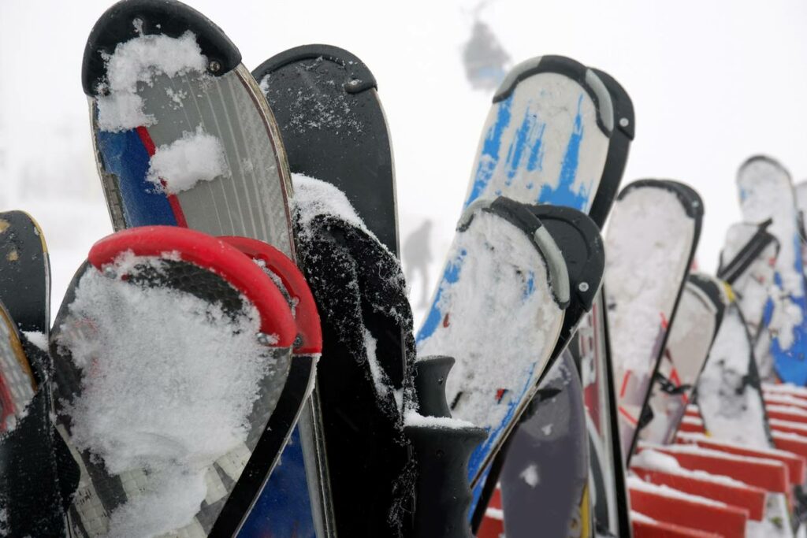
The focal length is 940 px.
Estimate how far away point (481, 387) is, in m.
0.724
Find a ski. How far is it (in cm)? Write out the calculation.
Position in the image: (645, 283)
Endpoints: (626, 461), (660, 179)
Span in pixels = √((660 - 626)² + (461 - 179)²) = 284 px
Real span ≈ 32.0 cm
Distance = focal length · real span / span in pixels = 940 · 32.0 / 284 = 105.9 cm
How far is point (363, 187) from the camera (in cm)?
60.9
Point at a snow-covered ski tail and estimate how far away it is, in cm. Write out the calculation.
Position in the image: (499, 316)
Endpoints: (472, 483), (511, 200)
Span in pixels = √((511 - 472)² + (483 - 200)²) = 286 px
Real span ≈ 21.9 cm
Distance = focal length · real span / span in pixels = 940 · 21.9 / 286 = 72.0 cm
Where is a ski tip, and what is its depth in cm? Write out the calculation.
Position in the image: (208, 261)
Endpoints: (116, 232), (291, 311)
Span in pixels = √((291 - 116)² + (311 - 232)²) = 192 px
Real span ≈ 9.3 cm
Distance = focal length · real span / span in pixels = 940 · 9.3 / 192 = 45.5 cm
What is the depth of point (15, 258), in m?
0.533
